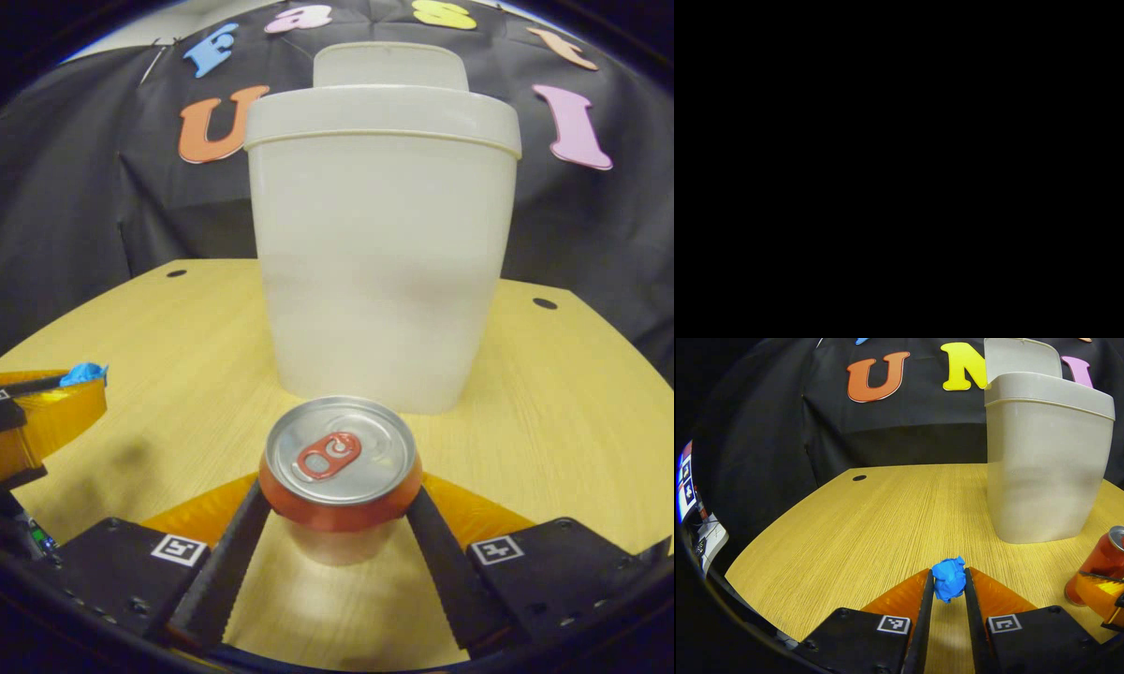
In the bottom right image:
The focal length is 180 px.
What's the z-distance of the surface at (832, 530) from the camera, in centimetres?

Estimated at 36.2 cm.

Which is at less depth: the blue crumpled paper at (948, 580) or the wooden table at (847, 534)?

The blue crumpled paper, I think.

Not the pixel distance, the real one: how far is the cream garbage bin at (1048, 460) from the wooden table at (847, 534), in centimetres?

Close to 36.1 cm.

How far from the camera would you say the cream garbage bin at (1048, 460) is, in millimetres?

The cream garbage bin at (1048, 460) sits about 150 mm away.

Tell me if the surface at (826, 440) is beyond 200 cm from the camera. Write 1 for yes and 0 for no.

0

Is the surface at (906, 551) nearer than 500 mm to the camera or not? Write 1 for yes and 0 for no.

1

